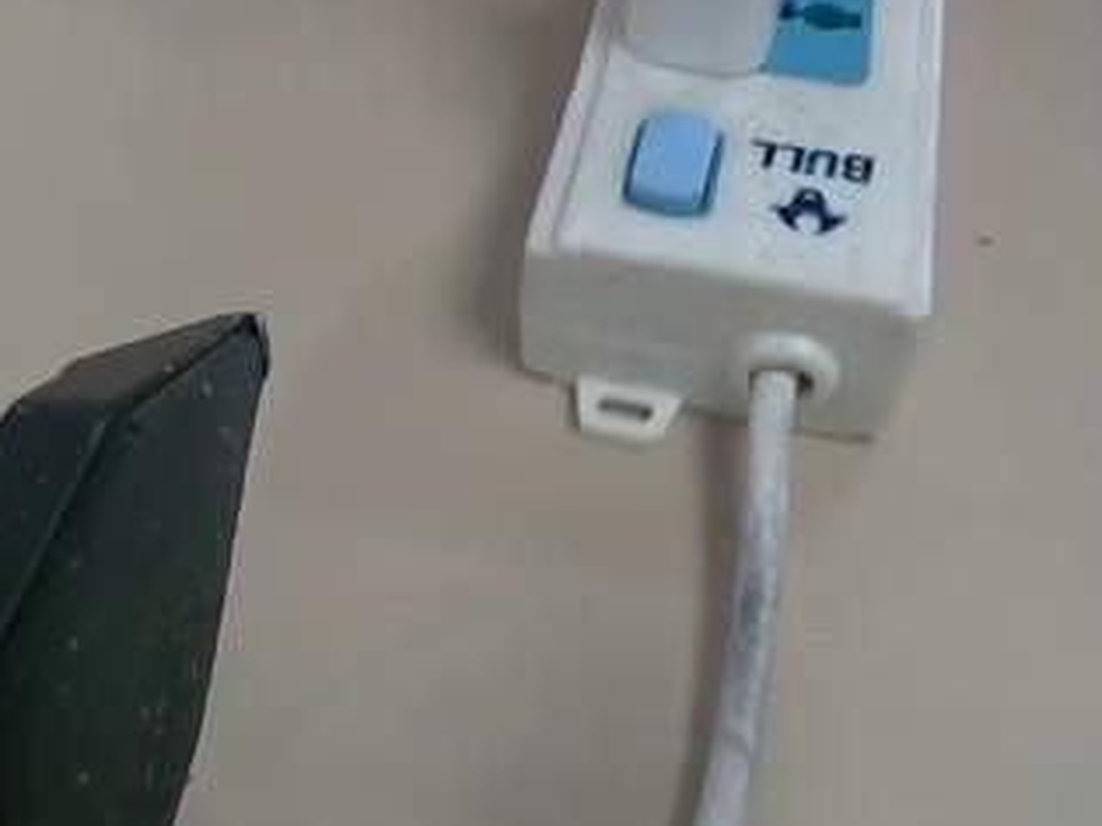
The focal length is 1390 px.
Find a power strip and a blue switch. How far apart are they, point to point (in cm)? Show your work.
Power strip: pixel (732, 225), depth ~ 19.3 cm
Blue switch: pixel (676, 145), depth ~ 19.7 cm
Gap in the image plane ~ 1.4 cm
Depth gap = 19.7 - 19.3 = 0.4 cm
Total distance = sqrt(gap in the image plane**2 + depth gap**2) = sqrt(1.4**2 + 0.4**2) = 1.5 cm
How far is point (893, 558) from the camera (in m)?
0.20
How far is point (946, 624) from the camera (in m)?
0.19
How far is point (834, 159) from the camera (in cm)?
20.1
